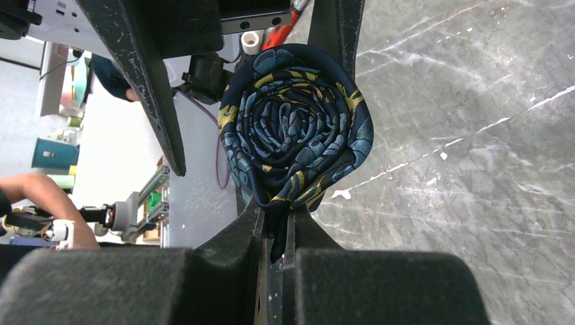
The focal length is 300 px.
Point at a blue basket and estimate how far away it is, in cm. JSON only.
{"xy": [56, 155], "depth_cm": 228.9}
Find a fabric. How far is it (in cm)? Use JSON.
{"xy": [294, 120], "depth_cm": 13.3}
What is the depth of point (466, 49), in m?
0.288
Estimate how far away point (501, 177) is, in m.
0.249
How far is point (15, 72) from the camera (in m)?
2.389
